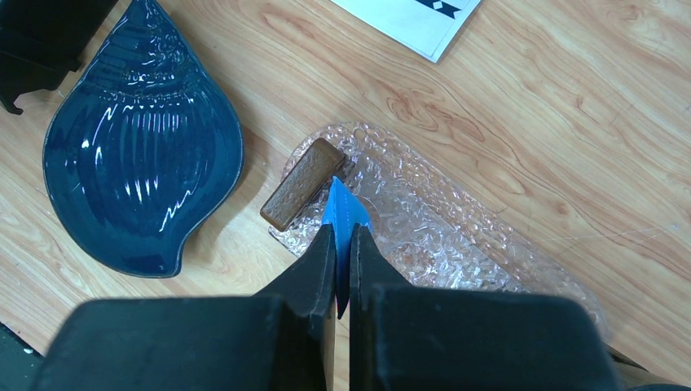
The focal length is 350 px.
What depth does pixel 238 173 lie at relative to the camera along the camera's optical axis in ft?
0.855

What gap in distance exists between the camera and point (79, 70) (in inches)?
11.82

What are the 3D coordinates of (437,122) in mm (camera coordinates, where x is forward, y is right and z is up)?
(277, 76, 56)

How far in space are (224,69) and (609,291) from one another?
1.162 feet

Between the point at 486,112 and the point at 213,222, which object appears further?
the point at 213,222

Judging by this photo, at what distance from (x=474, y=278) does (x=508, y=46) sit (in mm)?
184

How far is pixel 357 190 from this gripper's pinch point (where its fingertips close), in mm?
130

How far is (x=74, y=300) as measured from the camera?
30.5 centimetres

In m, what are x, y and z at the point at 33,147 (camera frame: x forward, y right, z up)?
(0.307, -0.274, 0.041)

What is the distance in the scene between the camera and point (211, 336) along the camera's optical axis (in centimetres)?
3.2

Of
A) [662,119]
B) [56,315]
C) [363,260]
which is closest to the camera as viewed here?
[363,260]

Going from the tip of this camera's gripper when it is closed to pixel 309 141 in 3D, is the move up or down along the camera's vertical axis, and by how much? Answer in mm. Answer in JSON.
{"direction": "up", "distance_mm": 60}

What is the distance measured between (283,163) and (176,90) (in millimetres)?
100

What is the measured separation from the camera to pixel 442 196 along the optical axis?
27.6cm

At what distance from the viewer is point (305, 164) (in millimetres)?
202

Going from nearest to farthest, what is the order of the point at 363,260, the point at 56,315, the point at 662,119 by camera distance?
the point at 363,260 → the point at 662,119 → the point at 56,315

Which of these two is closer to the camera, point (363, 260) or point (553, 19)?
point (363, 260)

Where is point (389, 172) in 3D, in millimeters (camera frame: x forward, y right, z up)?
(278, 38, 17)

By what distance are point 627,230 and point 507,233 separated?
0.294 feet

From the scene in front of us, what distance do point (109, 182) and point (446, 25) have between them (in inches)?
11.56

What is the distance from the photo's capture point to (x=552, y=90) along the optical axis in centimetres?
26.9

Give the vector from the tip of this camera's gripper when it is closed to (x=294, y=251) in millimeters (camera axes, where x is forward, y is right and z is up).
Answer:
(128, -32, -28)

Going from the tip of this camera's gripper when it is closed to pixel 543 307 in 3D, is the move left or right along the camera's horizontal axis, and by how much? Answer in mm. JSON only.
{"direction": "right", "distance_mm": 25}

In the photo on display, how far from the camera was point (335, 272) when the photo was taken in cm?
9.9

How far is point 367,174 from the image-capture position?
0.278m

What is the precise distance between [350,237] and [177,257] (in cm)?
19.5
